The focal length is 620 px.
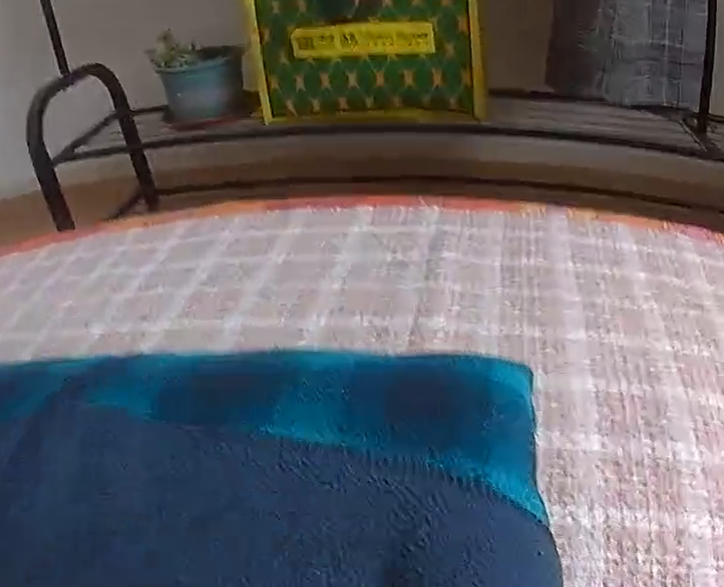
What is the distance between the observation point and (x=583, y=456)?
0.24m

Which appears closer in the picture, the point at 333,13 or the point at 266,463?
the point at 266,463

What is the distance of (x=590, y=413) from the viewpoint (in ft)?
0.87

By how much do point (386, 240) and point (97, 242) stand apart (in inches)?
9.55

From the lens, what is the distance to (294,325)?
1.102 feet

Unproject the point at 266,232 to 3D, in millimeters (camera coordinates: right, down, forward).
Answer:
(-67, -45, 445)

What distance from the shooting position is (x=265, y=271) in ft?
1.30

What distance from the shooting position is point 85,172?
4.789ft

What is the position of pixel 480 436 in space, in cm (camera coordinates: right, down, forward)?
(3.3, 3.8, 16.7)

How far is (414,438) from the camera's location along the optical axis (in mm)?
166

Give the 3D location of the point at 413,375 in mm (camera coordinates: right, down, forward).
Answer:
(16, 25, 192)

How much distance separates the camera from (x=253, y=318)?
13.67 inches

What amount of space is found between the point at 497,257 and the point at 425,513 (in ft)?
0.86

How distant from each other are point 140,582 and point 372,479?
0.06 metres

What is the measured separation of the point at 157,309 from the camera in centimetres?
37.0

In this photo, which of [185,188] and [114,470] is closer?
[114,470]

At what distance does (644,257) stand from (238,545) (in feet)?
1.11

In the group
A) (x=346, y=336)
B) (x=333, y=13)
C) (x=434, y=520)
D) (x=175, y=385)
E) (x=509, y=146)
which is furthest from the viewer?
(x=509, y=146)

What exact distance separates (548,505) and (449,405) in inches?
3.20

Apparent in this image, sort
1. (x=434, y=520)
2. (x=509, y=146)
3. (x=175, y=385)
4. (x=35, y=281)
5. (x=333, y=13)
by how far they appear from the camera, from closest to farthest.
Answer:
1. (x=434, y=520)
2. (x=175, y=385)
3. (x=35, y=281)
4. (x=333, y=13)
5. (x=509, y=146)

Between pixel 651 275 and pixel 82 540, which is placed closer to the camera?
pixel 82 540

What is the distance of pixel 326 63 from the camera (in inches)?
33.49

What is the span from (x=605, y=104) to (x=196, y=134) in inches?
26.48
